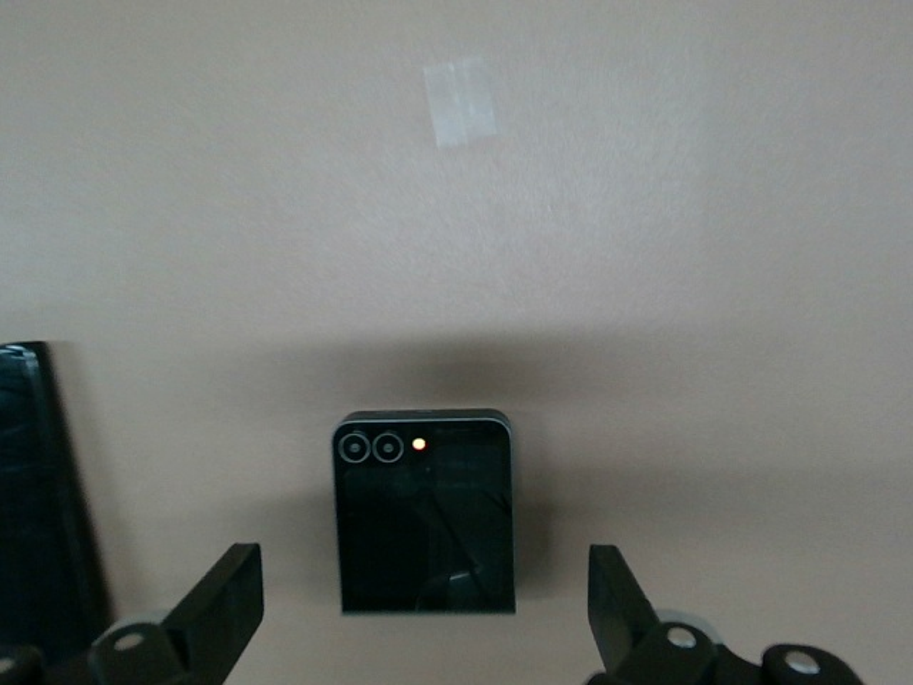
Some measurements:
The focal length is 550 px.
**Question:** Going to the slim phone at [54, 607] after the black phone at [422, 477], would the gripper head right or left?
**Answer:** left

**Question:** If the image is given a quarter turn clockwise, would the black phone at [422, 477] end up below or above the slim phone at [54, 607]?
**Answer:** below

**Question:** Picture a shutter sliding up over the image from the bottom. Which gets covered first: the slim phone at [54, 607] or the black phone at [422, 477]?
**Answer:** the slim phone

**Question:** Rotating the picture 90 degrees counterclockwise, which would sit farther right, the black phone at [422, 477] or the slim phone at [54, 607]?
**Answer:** the slim phone

